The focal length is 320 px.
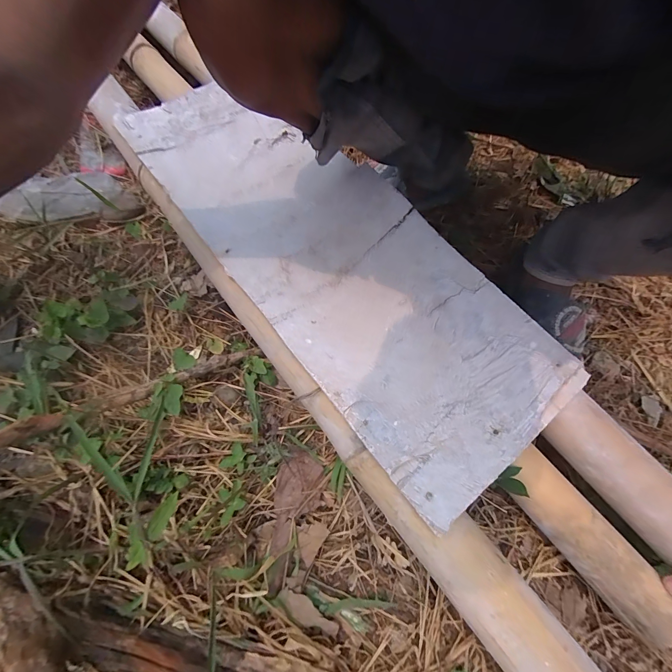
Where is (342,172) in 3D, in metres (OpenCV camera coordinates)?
(0.009, -0.231, 0.445)

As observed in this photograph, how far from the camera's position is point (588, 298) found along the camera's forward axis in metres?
0.540

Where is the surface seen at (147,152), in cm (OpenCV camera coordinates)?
(-27.4, -26.6, 45.8)

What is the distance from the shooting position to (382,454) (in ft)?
1.032

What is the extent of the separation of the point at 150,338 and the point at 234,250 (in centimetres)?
17.8

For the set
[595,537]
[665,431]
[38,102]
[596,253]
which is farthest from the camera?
[665,431]

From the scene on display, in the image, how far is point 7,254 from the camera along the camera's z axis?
0.489 m

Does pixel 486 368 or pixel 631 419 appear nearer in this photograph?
pixel 486 368

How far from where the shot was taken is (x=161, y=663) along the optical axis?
0.247 meters

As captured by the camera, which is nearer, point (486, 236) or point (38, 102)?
point (38, 102)

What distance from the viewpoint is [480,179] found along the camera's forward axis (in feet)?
2.128

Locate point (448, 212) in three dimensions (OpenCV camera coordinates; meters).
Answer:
(0.210, -0.230, 0.589)

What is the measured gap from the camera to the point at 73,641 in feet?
0.757

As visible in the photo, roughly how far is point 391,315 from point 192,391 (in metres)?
0.275

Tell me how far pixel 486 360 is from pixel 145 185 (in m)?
0.528

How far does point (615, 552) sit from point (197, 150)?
707mm

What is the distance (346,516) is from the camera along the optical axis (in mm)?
365

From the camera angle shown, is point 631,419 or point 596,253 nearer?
point 596,253

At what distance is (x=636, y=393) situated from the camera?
0.465 meters

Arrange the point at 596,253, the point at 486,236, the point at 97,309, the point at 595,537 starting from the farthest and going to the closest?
the point at 486,236, the point at 97,309, the point at 596,253, the point at 595,537

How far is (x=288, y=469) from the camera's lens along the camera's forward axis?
0.368 m

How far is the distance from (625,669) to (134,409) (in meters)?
0.607

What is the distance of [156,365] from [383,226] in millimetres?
359
